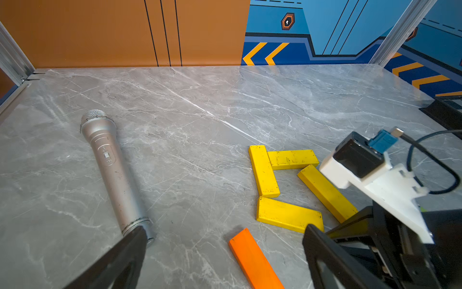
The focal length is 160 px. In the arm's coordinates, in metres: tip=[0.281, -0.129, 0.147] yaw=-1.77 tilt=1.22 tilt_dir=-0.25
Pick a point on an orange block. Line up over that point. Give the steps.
Orange block: pixel (254, 264)
Going straight down, the gripper lands at: (212, 268)
Gap right in the image: about 0.048 m
Gap up in the image: about 0.001 m
Image right, in the arm's axes = (cos(yaw), sin(yaw)) = (cos(-1.77), sin(-1.77)) = (-0.198, -0.980)
Image up, in the arm's axes = (-sin(yaw), cos(yaw)) = (0.980, -0.198)
Move = gap right * image right + gap up * image up = 0.048 * (-0.198, -0.980) + 0.001 * (0.980, -0.198) = (-0.009, -0.047) m
Goal = tip + move = (0.281, -0.129) + (-0.009, -0.047) = (0.272, -0.176) m
Distance to move = sqrt((-0.009)^2 + (-0.047)^2) = 0.048 m
Already lined up (within 0.02 m)? 0.048 >= 0.02, so no
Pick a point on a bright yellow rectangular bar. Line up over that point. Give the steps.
Bright yellow rectangular bar: pixel (286, 160)
Going straight down, the gripper lands at: (212, 268)
Gap right in the image: about 0.122 m
Gap up in the image: about 0.145 m
Image right, in the arm's axes = (cos(yaw), sin(yaw)) = (cos(-1.77), sin(-1.77)) = (-0.198, -0.980)
Image up, in the arm's axes = (-sin(yaw), cos(yaw)) = (0.980, -0.198)
Move = gap right * image right + gap up * image up = 0.122 * (-0.198, -0.980) + 0.145 * (0.980, -0.198) = (0.118, -0.148) m
Goal = tip + move = (0.281, -0.129) + (0.118, -0.148) = (0.399, -0.277) m
Distance to move = sqrt(0.118^2 + (-0.148)^2) = 0.189 m
Already lined up (within 0.02 m)? 0.189 >= 0.02, so no
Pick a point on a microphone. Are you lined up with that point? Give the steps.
Microphone: pixel (97, 125)
Going straight down, the gripper lands at: (212, 268)
Gap right in the image: about -0.197 m
Gap up in the image: about 0.166 m
Image right, in the arm's axes = (cos(yaw), sin(yaw)) = (cos(-1.77), sin(-1.77)) = (-0.198, -0.980)
Image up, in the arm's axes = (-sin(yaw), cos(yaw)) = (0.980, -0.198)
Move = gap right * image right + gap up * image up = -0.197 * (-0.198, -0.980) + 0.166 * (0.980, -0.198) = (0.202, 0.160) m
Goal = tip + move = (0.281, -0.129) + (0.202, 0.160) = (0.483, 0.031) m
Distance to move = sqrt(0.202^2 + 0.160^2) = 0.258 m
Lined up (within 0.02 m)? 0.258 >= 0.02, so no
